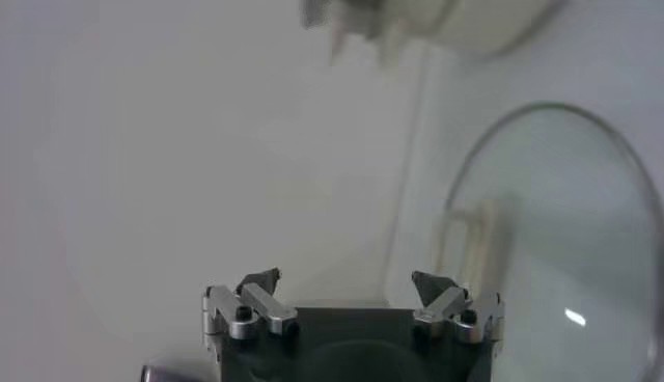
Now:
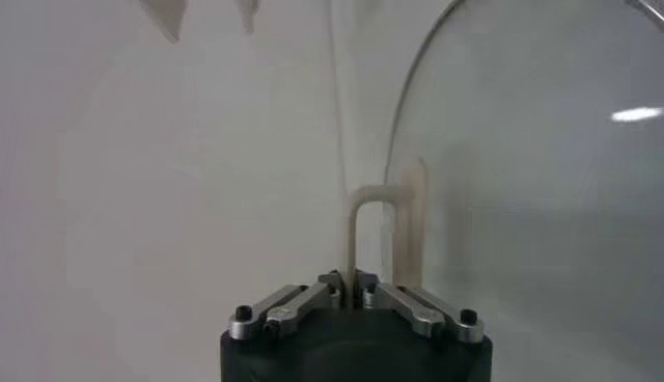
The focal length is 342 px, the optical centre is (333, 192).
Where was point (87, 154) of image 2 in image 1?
[209, 108]
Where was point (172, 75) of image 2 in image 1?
[289, 61]
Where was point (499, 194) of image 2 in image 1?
[528, 238]
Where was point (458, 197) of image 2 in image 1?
[499, 230]
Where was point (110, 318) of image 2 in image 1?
[196, 238]
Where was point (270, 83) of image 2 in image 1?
[364, 86]
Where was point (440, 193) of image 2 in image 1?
[487, 223]
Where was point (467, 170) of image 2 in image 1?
[511, 215]
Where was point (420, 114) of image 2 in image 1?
[489, 163]
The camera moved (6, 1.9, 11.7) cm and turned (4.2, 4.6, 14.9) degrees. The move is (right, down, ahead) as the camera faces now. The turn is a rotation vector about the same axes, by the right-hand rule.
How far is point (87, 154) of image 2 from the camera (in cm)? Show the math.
Match in image 1: (209, 108)
Lens distortion: small
With the camera's turn undone = (209, 108) rotated by (-4.2, -4.6, -14.9) degrees = (164, 170)
Disparity in x = 164 - 87 = 77 px
Pixels from centre = 164 - 333 = -169 px
Depth = (focal length × move right - pixels from centre × move ahead) / disparity = (342 × 6 - (-169) × 11.7) / 77 = (2052 - (-1977.3)) / 77 = 4029.3 / 77 = 52.3 cm
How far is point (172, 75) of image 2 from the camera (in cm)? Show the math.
Match in image 1: (289, 61)
Lens distortion: small
With the camera's turn undone = (289, 61) rotated by (-4.2, -4.6, -14.9) degrees = (233, 106)
Disparity in x = 233 - 172 = 61 px
Pixels from centre = 233 - 333 = -100 px
Depth = (focal length × move right - pixels from centre × move ahead) / disparity = (342 × 6 - (-100) × 11.7) / 61 = (2052 - (-1170)) / 61 = 3222 / 61 = 52.8 cm
